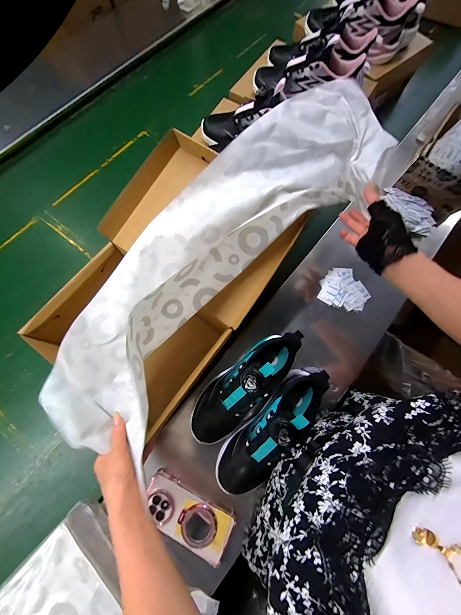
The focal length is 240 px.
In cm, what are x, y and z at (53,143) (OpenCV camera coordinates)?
(-55.2, -51.2, 76.3)

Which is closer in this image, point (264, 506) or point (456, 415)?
point (456, 415)

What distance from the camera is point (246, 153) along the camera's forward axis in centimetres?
40.8

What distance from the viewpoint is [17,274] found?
57.9 cm

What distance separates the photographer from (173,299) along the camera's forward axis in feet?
1.33

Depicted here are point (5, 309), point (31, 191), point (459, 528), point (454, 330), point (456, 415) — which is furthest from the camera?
point (31, 191)

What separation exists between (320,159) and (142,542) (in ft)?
2.02

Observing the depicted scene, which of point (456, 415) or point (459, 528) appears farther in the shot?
point (456, 415)

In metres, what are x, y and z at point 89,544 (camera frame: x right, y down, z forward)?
(-0.212, 0.356, 0.366)

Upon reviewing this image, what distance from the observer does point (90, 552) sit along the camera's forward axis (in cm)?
35.9

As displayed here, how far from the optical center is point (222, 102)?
1.941 ft

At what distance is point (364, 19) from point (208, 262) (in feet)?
2.37

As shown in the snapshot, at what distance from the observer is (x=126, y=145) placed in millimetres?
693

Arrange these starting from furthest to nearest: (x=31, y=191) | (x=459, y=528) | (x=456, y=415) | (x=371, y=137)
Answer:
(x=31, y=191) > (x=371, y=137) > (x=456, y=415) > (x=459, y=528)

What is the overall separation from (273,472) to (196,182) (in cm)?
49.6

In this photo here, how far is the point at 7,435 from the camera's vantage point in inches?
19.24

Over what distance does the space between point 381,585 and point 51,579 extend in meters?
0.45

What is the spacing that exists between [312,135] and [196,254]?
0.933ft

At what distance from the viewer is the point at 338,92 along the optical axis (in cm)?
44.2

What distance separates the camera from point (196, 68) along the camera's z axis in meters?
1.01

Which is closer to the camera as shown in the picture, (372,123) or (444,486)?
(444,486)

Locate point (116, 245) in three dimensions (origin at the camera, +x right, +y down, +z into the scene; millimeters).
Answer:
(-231, -125, 494)

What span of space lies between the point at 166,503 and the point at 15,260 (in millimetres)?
631
